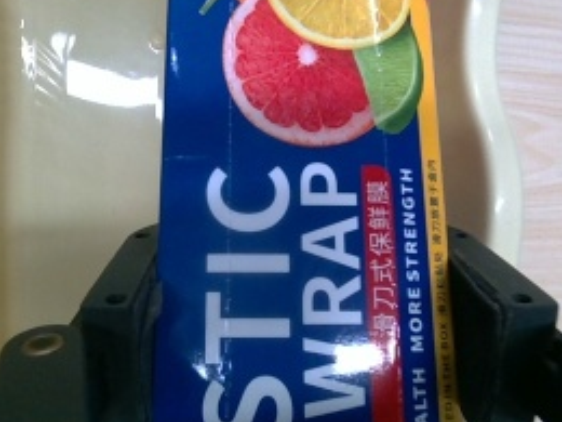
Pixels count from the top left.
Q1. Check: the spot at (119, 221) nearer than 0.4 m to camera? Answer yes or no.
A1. yes

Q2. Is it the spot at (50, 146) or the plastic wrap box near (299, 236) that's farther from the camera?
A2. The spot at (50, 146), by depth.

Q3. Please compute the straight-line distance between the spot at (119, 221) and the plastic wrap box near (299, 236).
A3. My estimate is 0.17 m.

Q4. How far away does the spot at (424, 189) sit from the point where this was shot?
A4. Somewhere near 0.09 m.

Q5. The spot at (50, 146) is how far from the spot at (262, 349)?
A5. Straight line: 0.18 m.

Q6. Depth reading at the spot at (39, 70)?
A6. Close to 0.21 m.

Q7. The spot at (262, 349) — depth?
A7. Approximately 0.08 m.

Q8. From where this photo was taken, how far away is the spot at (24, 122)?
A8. 0.21 m, roughly.

